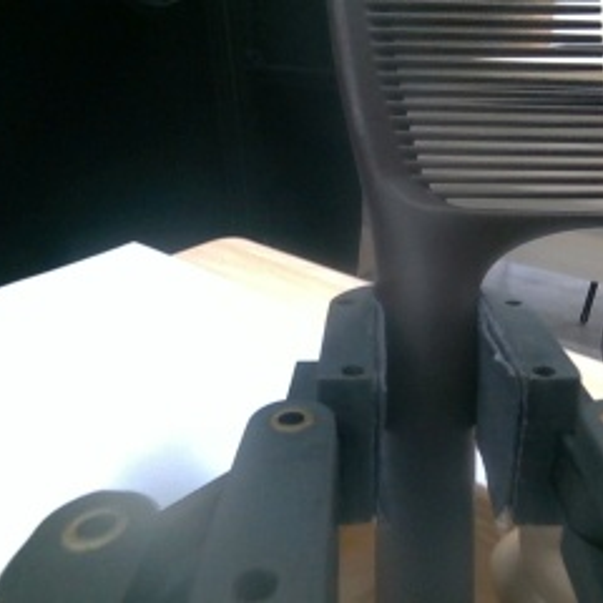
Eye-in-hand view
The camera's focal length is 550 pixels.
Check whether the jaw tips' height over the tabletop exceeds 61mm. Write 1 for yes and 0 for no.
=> 1
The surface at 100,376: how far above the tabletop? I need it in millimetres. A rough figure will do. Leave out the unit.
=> 0
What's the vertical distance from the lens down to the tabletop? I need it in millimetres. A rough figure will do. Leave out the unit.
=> 178
